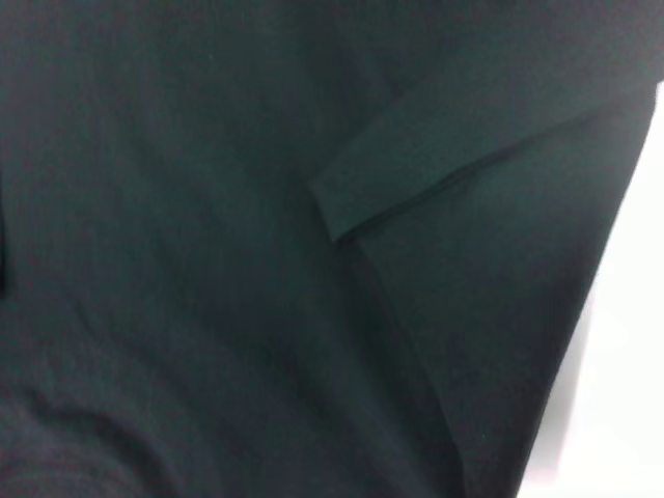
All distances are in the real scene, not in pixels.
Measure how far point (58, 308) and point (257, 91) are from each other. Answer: 175 mm or so.
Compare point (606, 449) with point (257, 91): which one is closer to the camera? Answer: Looks like point (606, 449).
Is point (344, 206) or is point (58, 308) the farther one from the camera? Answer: My answer is point (58, 308).
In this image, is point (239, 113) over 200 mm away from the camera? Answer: yes
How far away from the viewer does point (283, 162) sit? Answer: 321 mm.
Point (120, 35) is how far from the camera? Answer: Close to 331 mm.
